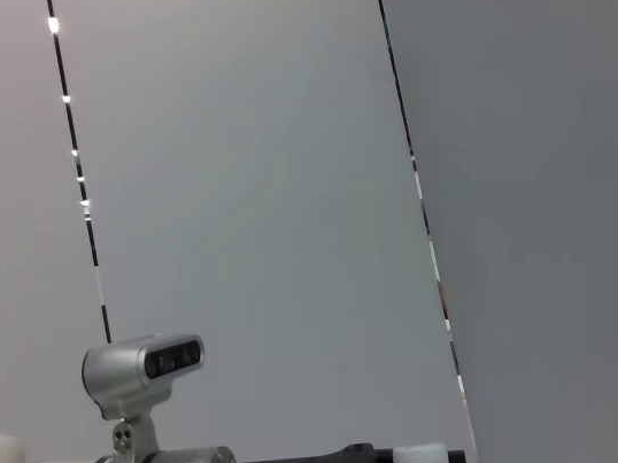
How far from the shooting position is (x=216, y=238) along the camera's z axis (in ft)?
2.622

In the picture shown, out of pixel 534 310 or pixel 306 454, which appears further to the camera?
pixel 306 454

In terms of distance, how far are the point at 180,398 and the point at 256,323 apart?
0.377 feet

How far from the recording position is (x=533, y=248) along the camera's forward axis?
681 millimetres

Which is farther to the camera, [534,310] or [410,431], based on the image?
[410,431]

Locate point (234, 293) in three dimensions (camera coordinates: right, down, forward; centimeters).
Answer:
(-8.4, 7.1, 79.7)

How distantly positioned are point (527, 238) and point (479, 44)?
8.13 inches

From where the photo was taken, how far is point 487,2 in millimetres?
693

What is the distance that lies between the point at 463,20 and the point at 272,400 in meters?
0.468

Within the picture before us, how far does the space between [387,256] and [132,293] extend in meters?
0.306

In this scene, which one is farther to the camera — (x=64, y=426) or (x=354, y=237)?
(x=354, y=237)

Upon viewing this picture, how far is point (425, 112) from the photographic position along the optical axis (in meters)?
0.842

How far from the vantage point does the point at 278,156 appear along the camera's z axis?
32.86 inches

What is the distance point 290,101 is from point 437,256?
266mm

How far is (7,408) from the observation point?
0.717 metres

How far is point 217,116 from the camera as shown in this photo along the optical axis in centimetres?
82.0

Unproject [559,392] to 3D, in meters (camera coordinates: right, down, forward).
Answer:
(0.247, 0.159, 0.680)

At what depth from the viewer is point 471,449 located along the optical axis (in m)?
0.861

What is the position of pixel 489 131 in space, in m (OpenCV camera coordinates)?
(0.189, -0.104, 0.722)

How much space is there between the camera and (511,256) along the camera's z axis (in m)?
0.718

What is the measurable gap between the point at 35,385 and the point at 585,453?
54.9cm
